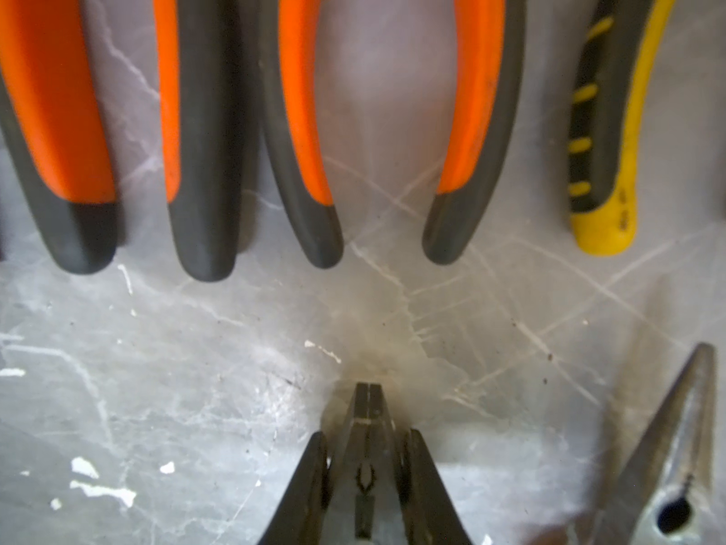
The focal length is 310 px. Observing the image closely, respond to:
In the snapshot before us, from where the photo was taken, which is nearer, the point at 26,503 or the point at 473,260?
the point at 473,260

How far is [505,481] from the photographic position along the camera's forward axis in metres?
0.099

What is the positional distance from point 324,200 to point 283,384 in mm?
57

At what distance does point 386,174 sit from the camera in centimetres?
8.1

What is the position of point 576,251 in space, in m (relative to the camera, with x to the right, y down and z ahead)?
(0.057, -0.005, 0.083)

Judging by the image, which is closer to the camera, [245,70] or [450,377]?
[245,70]

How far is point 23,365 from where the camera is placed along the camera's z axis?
9.8 centimetres

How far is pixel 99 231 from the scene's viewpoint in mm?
77

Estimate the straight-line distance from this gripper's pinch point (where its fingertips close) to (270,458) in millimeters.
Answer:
32

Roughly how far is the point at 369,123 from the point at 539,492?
0.386ft

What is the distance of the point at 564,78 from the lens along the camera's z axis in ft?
0.243

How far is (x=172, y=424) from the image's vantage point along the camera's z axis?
0.100 metres

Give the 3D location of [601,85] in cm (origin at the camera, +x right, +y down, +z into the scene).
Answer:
(4.9, -3.6, 6.4)

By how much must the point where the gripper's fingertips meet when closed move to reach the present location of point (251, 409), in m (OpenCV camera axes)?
(-0.035, -0.010, 0.003)

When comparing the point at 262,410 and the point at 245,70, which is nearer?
the point at 245,70

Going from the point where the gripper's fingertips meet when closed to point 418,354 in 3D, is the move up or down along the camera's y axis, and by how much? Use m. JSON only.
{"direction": "up", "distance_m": 0.029}

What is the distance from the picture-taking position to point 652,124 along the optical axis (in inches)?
2.97

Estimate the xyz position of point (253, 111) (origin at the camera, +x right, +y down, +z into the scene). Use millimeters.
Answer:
(-28, -38, 77)

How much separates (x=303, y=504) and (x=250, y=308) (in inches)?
1.93

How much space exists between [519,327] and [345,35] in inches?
3.34

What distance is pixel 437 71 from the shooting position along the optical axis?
75mm

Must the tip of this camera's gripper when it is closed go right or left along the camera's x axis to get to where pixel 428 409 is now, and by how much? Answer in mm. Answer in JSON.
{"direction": "right", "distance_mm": 21}

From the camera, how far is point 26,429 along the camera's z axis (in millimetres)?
103

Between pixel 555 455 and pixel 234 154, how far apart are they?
122 millimetres

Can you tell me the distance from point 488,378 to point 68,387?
13.4 cm
